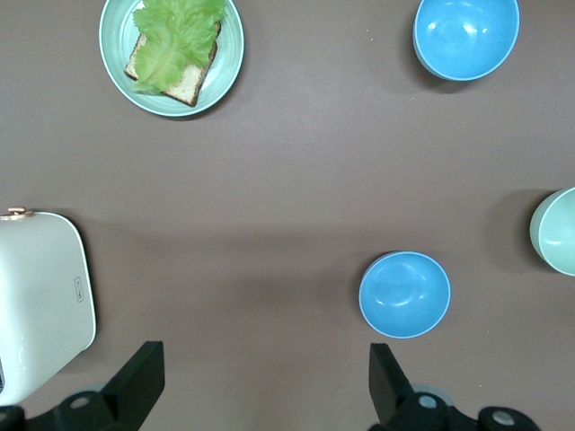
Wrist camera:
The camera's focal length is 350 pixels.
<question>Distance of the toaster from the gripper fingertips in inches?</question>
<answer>16.6 inches in a straight line.</answer>
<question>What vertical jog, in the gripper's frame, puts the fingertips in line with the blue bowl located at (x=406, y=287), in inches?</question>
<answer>The up/down move of the end effector in its own frame that lines it up with the blue bowl located at (x=406, y=287) is 3.1 inches down.</answer>
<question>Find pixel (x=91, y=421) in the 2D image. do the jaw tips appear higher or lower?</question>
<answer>The jaw tips are higher in the 2D image.</answer>
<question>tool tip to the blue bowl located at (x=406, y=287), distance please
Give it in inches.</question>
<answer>The fingertips are 17.1 inches from the blue bowl located at (x=406, y=287).</answer>
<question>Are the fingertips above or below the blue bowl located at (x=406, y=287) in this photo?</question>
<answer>In the photo, the fingertips are below the blue bowl located at (x=406, y=287).</answer>
